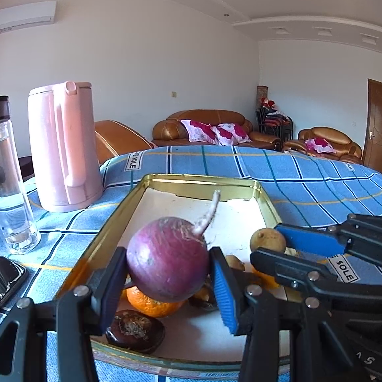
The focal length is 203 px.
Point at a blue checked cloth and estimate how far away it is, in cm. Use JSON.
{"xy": [323, 179], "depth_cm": 38.8}
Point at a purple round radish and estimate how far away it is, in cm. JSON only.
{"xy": [167, 259], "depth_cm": 9.3}
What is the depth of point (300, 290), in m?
0.087
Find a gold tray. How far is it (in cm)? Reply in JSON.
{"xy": [200, 181], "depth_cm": 33.6}
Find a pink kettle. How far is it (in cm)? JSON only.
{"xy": [63, 146], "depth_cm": 26.6}
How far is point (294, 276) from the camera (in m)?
0.092
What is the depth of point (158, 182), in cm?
34.9
